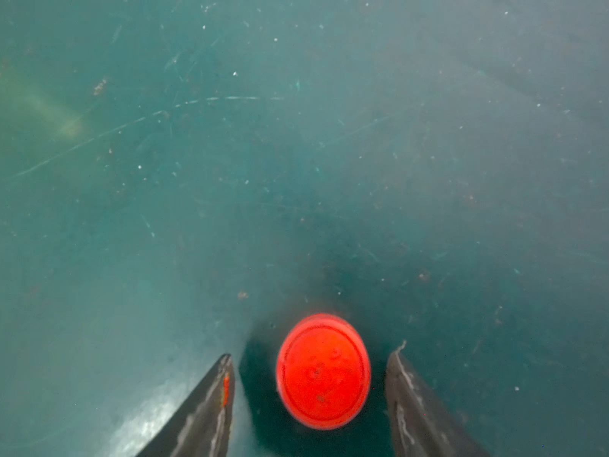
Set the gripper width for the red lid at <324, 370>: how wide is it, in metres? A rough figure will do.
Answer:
0.03 metres
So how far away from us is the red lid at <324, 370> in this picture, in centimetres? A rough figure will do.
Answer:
9 centimetres
